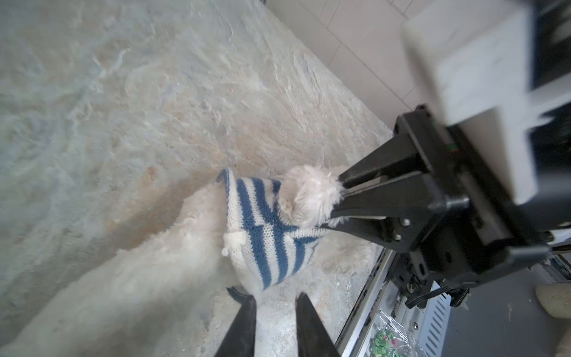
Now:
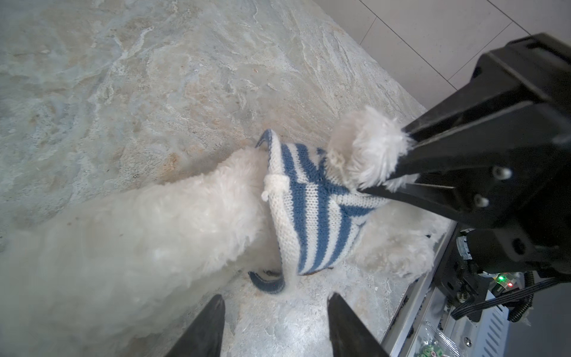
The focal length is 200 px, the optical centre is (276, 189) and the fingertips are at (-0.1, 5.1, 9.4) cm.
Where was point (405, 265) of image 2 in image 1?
[351, 268]
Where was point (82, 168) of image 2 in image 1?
[60, 182]
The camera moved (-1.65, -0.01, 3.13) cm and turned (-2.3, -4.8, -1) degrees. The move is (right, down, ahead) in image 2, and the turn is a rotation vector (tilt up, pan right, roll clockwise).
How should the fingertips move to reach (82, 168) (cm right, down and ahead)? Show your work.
Match in image 1: (60, 182)
Lens distortion: small
Without the rotation = (60, 182) rotated by (2.3, 4.8, 1) degrees = (93, 171)
Disparity in x = 93 - 82 = 11 px
Pixels from centre = 93 - 276 = -183 px
Depth = (focal length × move right - pixels from centre × move ahead) / disparity = (200 × (-1.65) - (-183) × 3.13) / 11 = (-330 - (-572.79)) / 11 = 242.79 / 11 = 22.1 cm
Right of the camera = (x - centre x) × depth / focal length = (82 - 276) × 22.1 / 200 = -21.4 cm
Down from the camera = (y - centre y) × depth / focal length = (168 - 189) × 22.1 / 200 = -2.3 cm
From the fingertips = (right, down, depth) - fingertips = (-21.4, -2.3, 22.1) - (-0.1, 5.1, 9.4) = (-21.3, -7.4, 12.7) cm
Between the fingers? no
